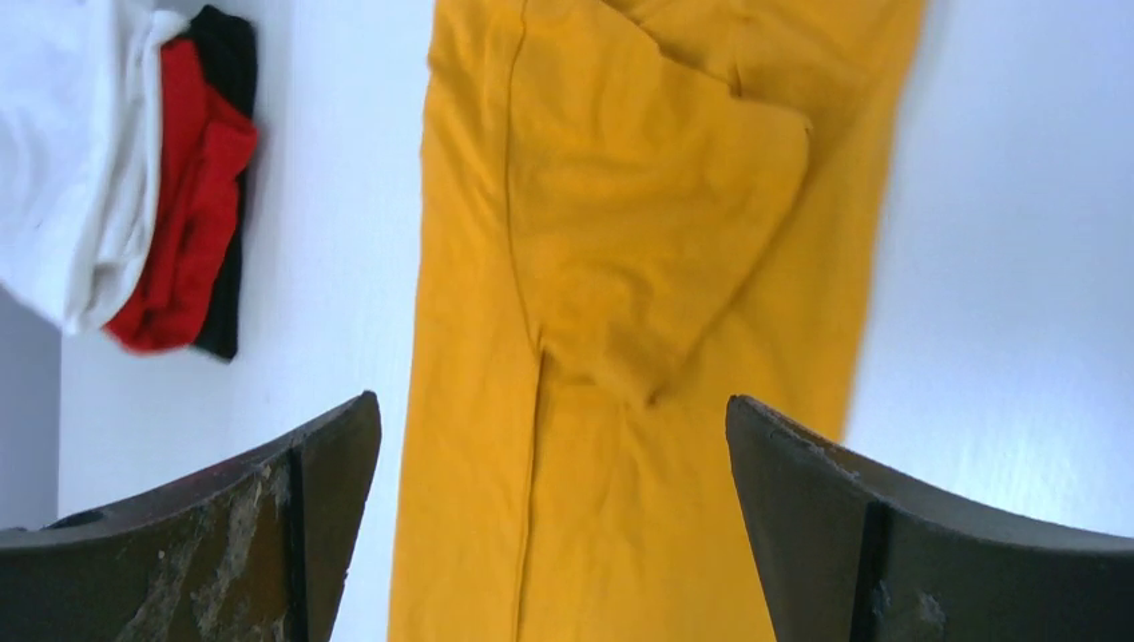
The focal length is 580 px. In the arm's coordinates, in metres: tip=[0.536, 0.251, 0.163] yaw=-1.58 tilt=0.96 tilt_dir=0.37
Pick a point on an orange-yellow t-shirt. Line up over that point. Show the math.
Orange-yellow t-shirt: at (655, 146)
Where the gripper would land: (691, 367)
Gap right in the picture ≈ -0.016 m
Gap up in the picture ≈ 0.105 m
Picture right, in the arm's axes = (cos(yaw), sin(yaw)) = (cos(-1.58), sin(-1.58)) = (-0.009, -1.000)
Picture up, in the arm's axes = (-sin(yaw), cos(yaw)) = (1.000, -0.009)
Move = gap right * picture right + gap up * picture up = -0.016 * (-0.009, -1.000) + 0.105 * (1.000, -0.009) = (0.105, 0.015) m
New position = tip + move = (0.536, 0.251) + (0.105, 0.015) = (0.641, 0.266) m
Distance to move = sqrt(0.105^2 + 0.015^2) = 0.106 m
Lined up before moving (within 0.02 m)? 0.106 >= 0.02, so no
